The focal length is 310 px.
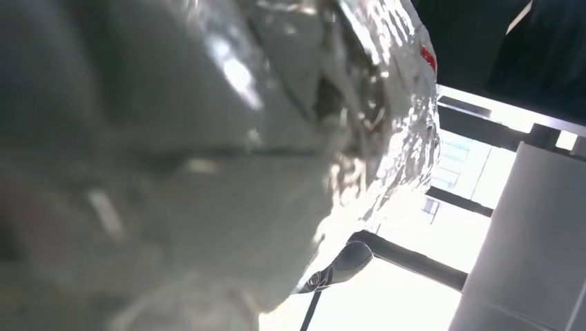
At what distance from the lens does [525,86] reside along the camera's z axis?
31.1cm

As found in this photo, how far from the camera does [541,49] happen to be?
30.4 cm

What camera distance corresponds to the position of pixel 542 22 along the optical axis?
0.30 m

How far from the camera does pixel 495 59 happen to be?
12.46 inches

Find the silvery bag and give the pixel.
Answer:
(291,138)

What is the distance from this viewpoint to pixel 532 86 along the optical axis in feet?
1.02

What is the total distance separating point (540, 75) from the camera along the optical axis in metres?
0.31

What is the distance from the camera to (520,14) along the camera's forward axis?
305mm

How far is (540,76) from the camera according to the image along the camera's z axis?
1.006 feet
